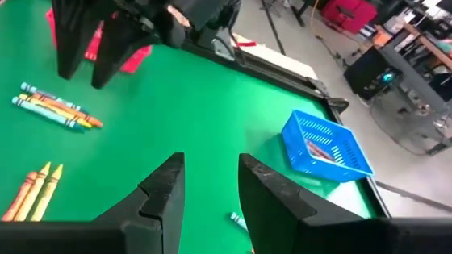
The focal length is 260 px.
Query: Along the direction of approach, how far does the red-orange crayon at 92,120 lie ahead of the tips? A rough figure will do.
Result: 23 cm
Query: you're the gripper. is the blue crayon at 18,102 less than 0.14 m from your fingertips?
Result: nope
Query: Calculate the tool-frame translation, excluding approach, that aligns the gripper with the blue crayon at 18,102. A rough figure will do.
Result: left: 22 cm, down: 3 cm
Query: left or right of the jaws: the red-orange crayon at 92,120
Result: left
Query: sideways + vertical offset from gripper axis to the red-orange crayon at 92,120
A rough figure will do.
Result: left: 14 cm, down: 6 cm
